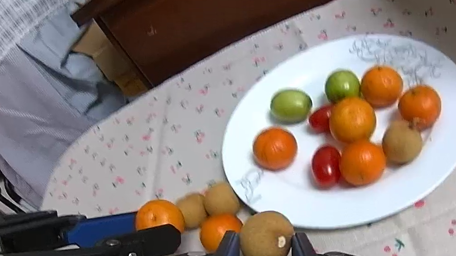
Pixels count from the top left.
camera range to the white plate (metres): 0.233
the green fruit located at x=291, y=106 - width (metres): 0.034
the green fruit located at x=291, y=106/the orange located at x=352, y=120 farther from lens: green fruit
